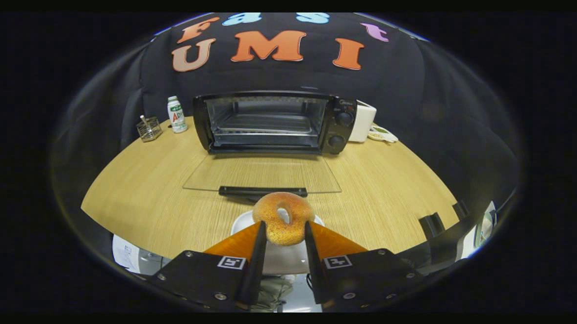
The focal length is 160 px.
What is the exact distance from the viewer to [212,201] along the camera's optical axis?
10.84 inches

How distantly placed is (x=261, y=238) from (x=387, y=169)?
42.7cm

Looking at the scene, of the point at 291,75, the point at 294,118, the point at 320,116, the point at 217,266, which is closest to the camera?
the point at 217,266

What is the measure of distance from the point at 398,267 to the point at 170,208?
1.156ft

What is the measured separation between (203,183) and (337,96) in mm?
357

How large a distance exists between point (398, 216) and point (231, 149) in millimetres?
430

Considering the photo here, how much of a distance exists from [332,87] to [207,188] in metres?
0.838

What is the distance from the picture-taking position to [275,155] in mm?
426

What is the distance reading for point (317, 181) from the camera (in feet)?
1.131

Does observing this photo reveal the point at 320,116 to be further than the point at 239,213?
Yes

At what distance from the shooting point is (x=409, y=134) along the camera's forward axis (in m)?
0.923

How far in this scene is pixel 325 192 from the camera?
1.037 ft

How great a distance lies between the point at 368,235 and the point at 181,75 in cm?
118.1

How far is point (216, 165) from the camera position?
373mm

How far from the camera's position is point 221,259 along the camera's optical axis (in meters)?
0.068

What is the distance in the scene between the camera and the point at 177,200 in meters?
0.262

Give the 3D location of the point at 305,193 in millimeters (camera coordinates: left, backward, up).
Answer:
(-28, -262, -61)

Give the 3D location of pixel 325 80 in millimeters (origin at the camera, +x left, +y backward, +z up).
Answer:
(-202, -758, 516)

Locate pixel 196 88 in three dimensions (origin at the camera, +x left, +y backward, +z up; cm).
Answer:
(54.7, -74.9, 51.9)

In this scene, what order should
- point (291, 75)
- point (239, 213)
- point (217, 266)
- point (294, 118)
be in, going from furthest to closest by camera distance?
point (291, 75) → point (294, 118) → point (239, 213) → point (217, 266)

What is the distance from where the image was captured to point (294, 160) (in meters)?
0.410
